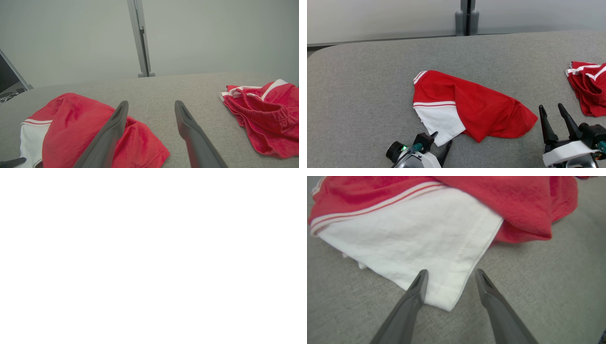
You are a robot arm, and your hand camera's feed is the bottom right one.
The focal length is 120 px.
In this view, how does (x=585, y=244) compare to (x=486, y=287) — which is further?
(x=585, y=244)

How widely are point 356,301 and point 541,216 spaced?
178 millimetres

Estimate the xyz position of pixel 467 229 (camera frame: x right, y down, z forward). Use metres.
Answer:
(0.010, -0.029, 0.113)

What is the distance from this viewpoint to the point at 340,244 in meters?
0.10

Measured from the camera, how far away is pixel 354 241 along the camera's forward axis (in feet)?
0.33

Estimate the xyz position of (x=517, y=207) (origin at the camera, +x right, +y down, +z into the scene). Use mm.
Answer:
(54, -46, 104)

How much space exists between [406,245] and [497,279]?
0.326 feet

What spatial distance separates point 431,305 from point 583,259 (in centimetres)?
21.8

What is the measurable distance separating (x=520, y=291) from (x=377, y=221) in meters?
0.16

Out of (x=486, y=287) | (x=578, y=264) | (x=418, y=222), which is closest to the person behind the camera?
(x=486, y=287)

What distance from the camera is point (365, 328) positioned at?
0.09m

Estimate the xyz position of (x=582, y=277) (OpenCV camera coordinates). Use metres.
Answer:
(0.165, 0.024, 0.148)

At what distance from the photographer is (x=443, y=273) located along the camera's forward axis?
11.2 cm

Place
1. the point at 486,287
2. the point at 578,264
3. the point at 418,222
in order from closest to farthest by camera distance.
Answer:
the point at 486,287 < the point at 418,222 < the point at 578,264

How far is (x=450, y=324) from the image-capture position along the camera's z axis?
10.0 centimetres

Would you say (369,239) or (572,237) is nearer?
(369,239)

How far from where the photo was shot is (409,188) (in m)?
0.12

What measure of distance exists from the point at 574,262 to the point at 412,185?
0.740ft

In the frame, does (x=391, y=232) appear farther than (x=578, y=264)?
No

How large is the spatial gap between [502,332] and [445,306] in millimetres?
51

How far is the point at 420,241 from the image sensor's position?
0.11 metres

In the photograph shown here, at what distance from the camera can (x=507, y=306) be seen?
0.226 ft

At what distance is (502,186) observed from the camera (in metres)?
0.10
